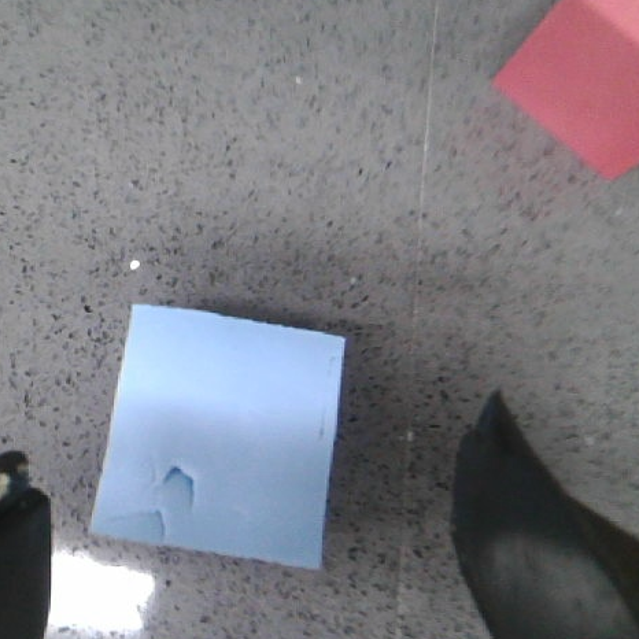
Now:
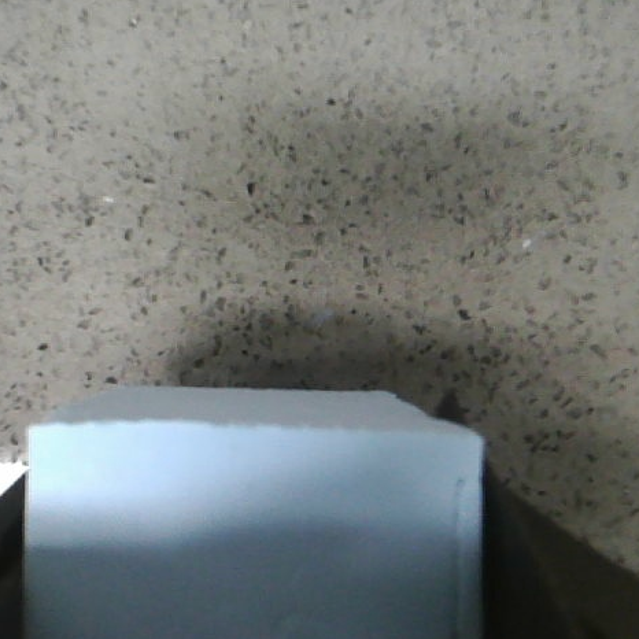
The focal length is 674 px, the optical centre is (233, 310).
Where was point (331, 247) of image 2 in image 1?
out of view
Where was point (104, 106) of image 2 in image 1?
out of view
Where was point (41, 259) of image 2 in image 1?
out of view
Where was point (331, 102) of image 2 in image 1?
[12, 162]
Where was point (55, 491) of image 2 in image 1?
moved
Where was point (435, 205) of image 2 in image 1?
[75, 235]
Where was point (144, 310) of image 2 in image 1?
out of view
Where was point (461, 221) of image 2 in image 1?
[91, 247]
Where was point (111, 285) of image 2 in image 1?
out of view
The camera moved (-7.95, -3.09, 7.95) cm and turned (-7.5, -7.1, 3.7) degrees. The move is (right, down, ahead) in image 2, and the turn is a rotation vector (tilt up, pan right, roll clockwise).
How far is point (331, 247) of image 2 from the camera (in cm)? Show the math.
Same point in image 1: out of view, so can't triangulate
Depth by eye ≈ 16.8 cm
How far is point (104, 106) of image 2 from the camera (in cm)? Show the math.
Same point in image 1: out of view, so can't triangulate
Depth by eye ≈ 17.4 cm
